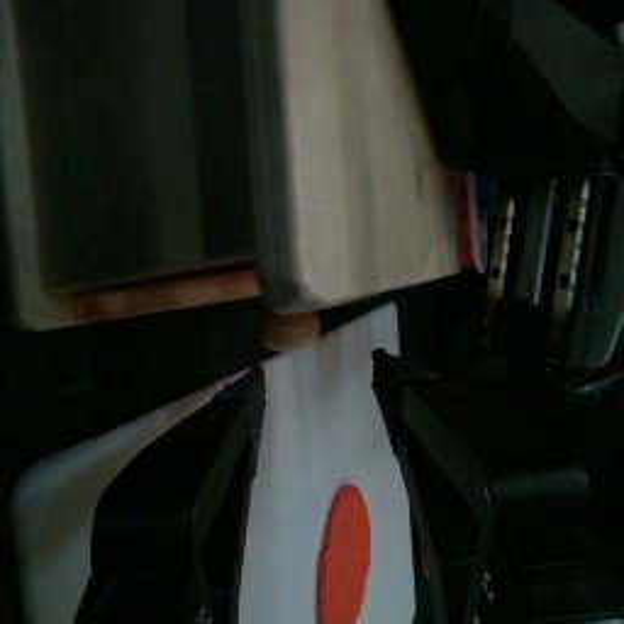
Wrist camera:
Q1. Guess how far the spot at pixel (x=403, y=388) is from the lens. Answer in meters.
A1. 0.11 m

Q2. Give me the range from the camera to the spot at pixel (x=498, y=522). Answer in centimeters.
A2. 7 cm

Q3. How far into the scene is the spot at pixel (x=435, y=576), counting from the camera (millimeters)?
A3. 102 mm

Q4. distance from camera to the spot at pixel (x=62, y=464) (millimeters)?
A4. 114 mm

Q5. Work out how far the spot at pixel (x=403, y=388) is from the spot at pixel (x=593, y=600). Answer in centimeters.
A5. 6 cm

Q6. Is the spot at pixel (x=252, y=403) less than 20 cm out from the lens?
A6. yep

